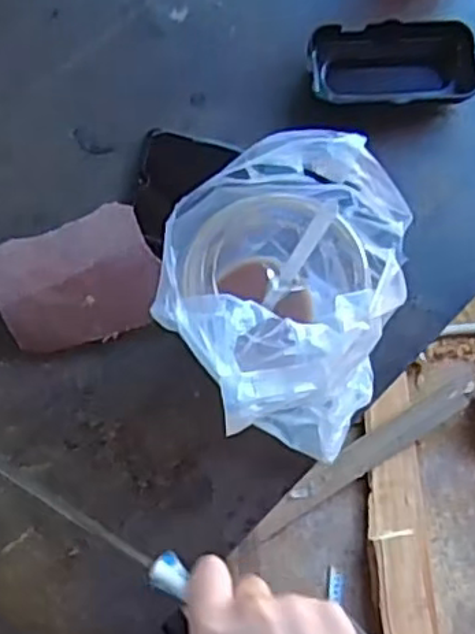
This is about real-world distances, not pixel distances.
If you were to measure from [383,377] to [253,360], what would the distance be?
0.15 m

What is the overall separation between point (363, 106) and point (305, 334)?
0.763ft

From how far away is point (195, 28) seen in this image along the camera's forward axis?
0.52 metres

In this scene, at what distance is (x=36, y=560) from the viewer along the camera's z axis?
0.46 m

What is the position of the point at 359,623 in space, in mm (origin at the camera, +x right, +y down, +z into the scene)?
(185, 467, 1173)

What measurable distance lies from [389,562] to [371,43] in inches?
33.25

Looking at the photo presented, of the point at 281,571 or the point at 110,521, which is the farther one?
the point at 281,571

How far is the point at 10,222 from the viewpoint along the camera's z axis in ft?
1.60

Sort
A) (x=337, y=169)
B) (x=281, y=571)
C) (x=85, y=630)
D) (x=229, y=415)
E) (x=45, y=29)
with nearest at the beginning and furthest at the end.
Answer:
(x=229, y=415) → (x=337, y=169) → (x=85, y=630) → (x=45, y=29) → (x=281, y=571)

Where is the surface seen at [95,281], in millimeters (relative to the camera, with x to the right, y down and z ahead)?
(-82, -20, 461)

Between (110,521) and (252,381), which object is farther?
(110,521)

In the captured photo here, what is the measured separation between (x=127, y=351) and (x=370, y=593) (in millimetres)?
838

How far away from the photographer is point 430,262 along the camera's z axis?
1.669 ft

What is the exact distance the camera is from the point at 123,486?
46.7 centimetres

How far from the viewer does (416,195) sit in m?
0.51

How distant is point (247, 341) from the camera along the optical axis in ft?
1.17

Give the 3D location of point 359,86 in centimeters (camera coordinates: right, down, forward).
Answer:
(7.9, -14.8, 51.7)

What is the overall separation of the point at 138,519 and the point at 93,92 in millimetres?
267

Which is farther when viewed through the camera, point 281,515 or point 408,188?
point 281,515

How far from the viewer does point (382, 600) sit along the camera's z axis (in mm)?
1139

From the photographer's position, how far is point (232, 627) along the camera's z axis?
35.2 centimetres

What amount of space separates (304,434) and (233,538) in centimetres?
7.6

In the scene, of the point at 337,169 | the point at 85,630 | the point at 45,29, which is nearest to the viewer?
the point at 337,169
